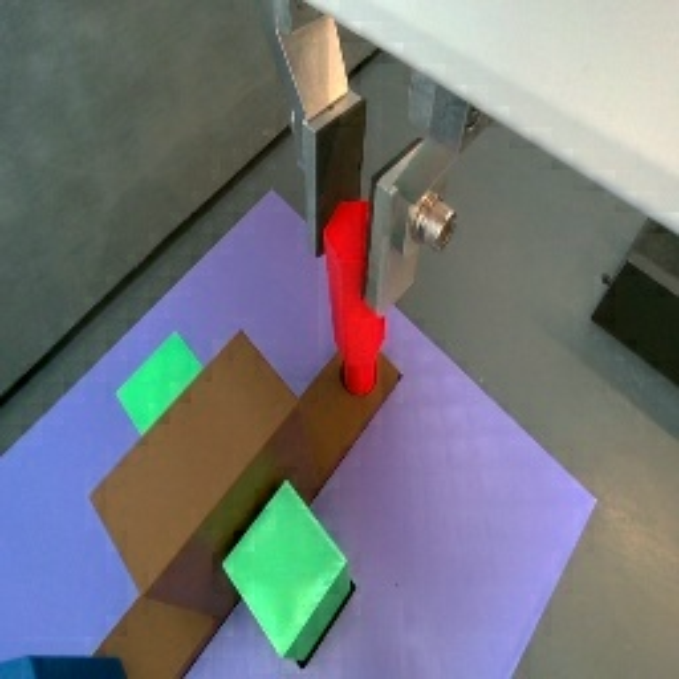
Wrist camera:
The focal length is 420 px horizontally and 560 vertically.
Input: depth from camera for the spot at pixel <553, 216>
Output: Approximately 32.8 centimeters.
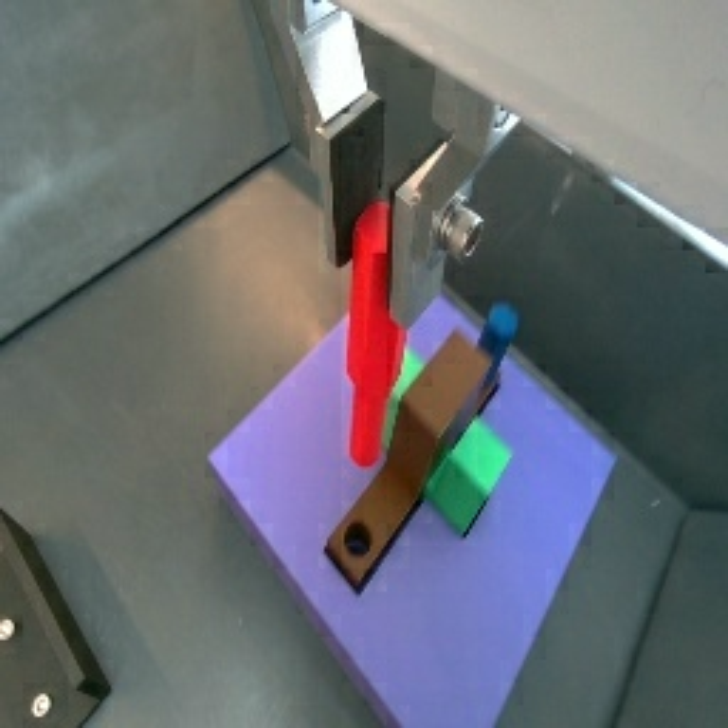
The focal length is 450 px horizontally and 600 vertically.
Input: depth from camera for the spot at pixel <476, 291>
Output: Approximately 49.0 centimeters.
